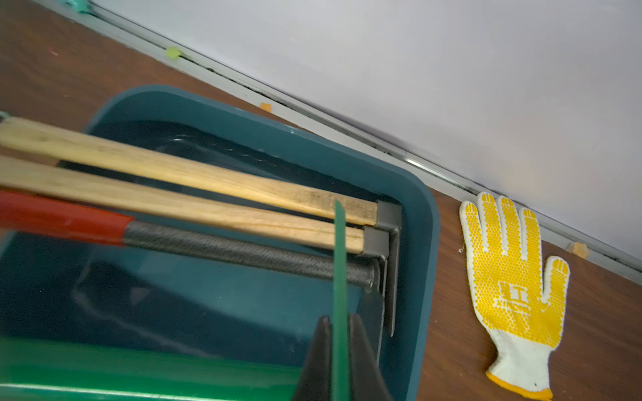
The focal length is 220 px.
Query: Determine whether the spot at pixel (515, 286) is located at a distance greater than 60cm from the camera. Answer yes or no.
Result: No.
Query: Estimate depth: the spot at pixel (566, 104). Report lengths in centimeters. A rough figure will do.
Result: About 18cm.
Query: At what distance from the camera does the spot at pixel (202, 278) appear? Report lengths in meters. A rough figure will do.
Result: About 0.25m.
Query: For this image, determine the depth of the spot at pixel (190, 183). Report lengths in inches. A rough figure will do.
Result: About 8in.
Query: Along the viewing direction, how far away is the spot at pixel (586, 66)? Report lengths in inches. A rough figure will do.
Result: About 6in.
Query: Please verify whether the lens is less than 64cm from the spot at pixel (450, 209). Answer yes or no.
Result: Yes.
